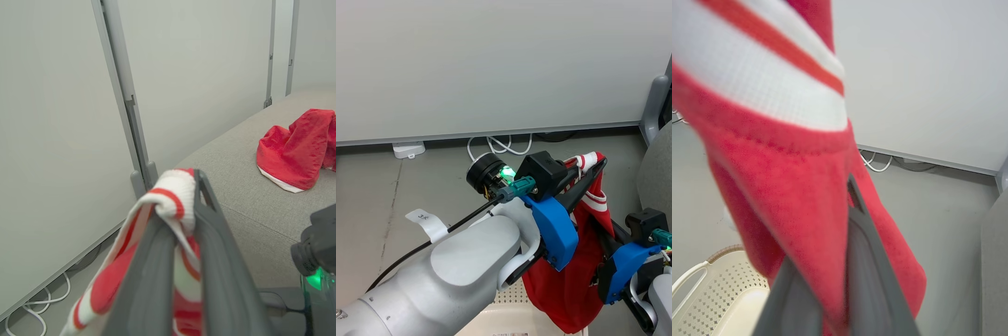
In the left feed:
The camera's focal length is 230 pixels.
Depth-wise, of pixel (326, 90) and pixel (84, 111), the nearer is pixel (84, 111).
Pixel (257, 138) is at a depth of 63.2 centimeters.
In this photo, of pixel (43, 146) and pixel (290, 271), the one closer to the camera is pixel (290, 271).
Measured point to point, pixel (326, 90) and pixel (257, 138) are 62.4 centimeters apart.
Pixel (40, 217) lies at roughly 65.7 centimeters from the camera.
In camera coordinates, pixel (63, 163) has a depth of 66.3 centimeters.
